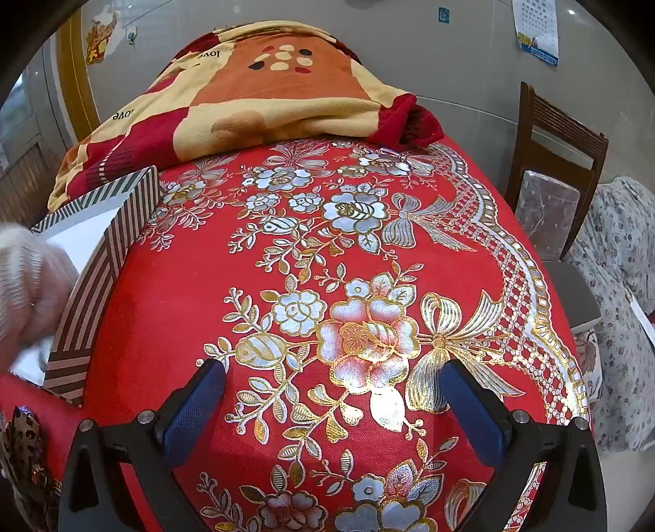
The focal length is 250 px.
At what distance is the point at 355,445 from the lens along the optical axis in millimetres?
93

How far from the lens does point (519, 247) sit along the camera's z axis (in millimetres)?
162

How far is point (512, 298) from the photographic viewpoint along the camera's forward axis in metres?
0.134

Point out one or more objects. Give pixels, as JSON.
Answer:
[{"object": "dark wooden slat-back chair", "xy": [561, 135]}, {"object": "paper calendar", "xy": [536, 29]}]

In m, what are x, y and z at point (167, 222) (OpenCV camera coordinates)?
(-0.144, -0.061, 0.186)

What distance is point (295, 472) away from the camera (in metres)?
0.086

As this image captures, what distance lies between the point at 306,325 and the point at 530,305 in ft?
0.482

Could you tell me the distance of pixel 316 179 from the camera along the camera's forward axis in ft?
0.689

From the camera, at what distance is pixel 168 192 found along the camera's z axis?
0.709 ft

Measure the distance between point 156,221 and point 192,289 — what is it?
0.109 meters

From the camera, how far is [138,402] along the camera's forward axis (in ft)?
0.323

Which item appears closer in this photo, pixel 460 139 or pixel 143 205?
pixel 143 205

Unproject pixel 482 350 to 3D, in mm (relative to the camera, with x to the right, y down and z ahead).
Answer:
(82, 33, 115)

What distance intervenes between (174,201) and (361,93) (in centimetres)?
27.9

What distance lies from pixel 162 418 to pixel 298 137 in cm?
30.7

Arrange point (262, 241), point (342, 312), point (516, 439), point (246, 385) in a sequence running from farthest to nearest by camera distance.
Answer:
point (262, 241), point (342, 312), point (246, 385), point (516, 439)

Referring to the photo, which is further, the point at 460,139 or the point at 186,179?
the point at 460,139

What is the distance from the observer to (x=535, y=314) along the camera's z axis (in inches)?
4.94
